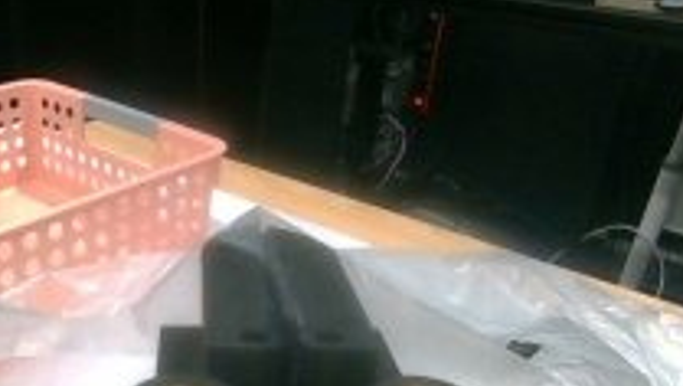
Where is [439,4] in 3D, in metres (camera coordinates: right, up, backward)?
(0.142, 0.286, -1.177)

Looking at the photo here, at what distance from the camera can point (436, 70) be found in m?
2.20

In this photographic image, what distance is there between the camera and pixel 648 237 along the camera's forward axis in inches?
66.82

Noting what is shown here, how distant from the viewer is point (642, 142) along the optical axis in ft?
5.92

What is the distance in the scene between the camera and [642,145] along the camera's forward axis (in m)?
1.80

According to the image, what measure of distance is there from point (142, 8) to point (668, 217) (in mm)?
1226

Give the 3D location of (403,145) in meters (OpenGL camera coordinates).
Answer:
(0.167, 0.132, -2.158)

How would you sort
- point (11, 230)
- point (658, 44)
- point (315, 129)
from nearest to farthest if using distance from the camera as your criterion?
point (11, 230), point (658, 44), point (315, 129)

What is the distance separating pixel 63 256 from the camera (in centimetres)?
35.1

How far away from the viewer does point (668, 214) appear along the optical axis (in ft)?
5.58

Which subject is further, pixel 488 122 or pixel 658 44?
pixel 488 122

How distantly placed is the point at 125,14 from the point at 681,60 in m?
1.20

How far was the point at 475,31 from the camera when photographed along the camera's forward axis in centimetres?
210.9

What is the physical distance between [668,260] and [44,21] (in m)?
1.52

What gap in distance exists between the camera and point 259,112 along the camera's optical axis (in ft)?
5.44

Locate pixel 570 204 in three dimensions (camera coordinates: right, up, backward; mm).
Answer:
(569, -37, -1964)

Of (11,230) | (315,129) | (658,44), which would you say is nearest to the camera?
(11,230)

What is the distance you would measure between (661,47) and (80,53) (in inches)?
45.35

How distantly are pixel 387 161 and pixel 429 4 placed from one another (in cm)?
98.3

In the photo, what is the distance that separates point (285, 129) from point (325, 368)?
1.70 m

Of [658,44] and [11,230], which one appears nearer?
[11,230]

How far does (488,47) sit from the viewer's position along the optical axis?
6.852 feet
